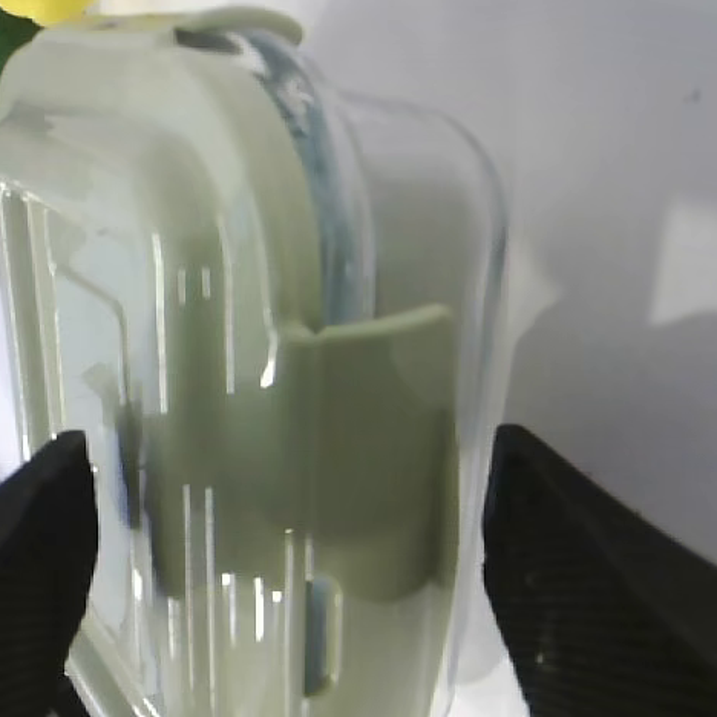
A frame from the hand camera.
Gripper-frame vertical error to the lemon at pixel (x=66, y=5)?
67 millimetres up.

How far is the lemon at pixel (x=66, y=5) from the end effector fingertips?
148 millimetres.

